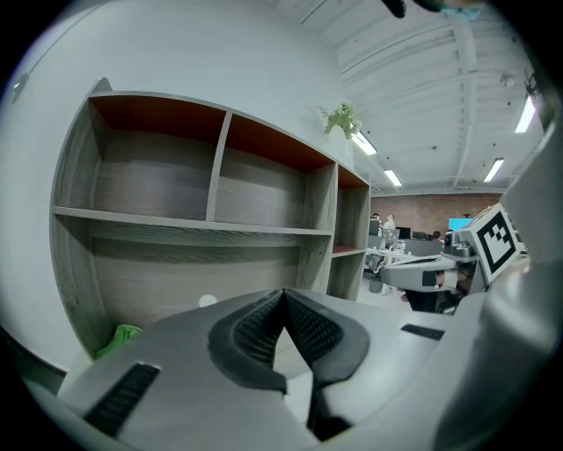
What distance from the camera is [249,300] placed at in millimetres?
82

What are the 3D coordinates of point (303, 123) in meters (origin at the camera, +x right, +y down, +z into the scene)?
(0.086, -0.404, 0.445)

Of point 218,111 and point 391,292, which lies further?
point 391,292

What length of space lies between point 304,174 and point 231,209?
0.284 meters

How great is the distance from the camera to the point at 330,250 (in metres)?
0.357

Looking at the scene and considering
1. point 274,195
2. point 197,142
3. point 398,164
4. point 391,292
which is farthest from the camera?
point 398,164

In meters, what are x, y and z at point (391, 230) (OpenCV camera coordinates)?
(1.994, 0.079, 2.013)

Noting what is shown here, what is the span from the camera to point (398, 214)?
3659mm

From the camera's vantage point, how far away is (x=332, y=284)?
58.6 cm

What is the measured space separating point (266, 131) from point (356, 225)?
1.634ft

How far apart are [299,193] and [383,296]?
2.619 meters

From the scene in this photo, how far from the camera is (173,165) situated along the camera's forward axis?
24.7 centimetres

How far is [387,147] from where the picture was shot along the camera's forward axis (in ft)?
6.970

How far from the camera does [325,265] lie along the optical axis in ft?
1.190

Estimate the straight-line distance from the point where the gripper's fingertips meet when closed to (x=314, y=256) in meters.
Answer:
0.309

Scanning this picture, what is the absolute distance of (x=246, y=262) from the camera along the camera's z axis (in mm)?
364

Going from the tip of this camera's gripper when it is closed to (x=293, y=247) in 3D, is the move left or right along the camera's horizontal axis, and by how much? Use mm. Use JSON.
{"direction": "right", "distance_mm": 31}

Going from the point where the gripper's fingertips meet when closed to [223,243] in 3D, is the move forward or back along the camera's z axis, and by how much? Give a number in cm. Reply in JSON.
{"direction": "forward", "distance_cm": 20.4}

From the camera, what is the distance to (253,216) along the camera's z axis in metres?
0.369

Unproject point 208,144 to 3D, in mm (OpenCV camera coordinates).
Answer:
(-188, -211, 284)

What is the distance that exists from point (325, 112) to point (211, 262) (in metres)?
0.709

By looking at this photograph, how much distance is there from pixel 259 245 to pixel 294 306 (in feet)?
0.943

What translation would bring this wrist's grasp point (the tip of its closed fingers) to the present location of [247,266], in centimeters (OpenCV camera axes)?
(-10.7, 6.3, 25.6)

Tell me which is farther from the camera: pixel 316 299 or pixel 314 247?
pixel 314 247

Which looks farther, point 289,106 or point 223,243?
point 289,106

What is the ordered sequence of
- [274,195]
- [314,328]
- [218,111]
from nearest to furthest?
[314,328] → [218,111] → [274,195]

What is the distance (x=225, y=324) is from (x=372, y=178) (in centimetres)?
478.8
